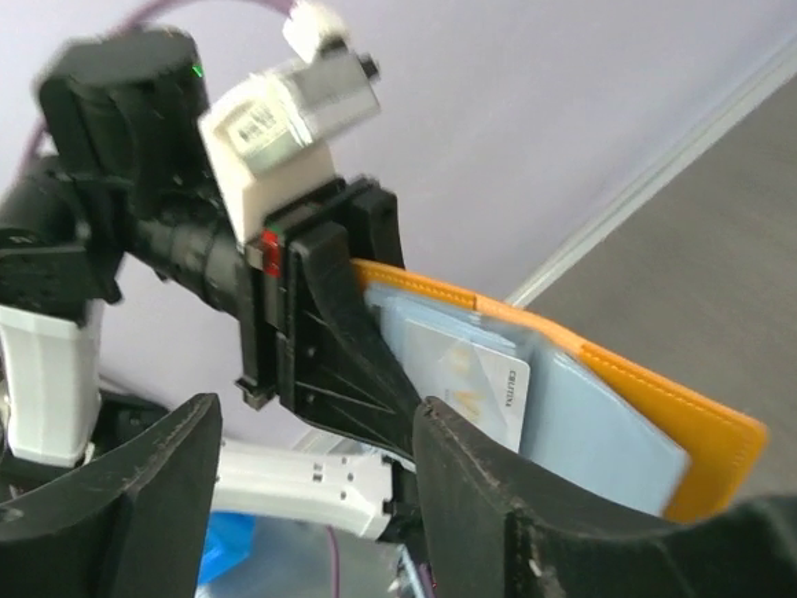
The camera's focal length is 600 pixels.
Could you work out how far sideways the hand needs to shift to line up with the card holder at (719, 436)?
Roughly 11.7 cm right for the card holder at (719, 436).
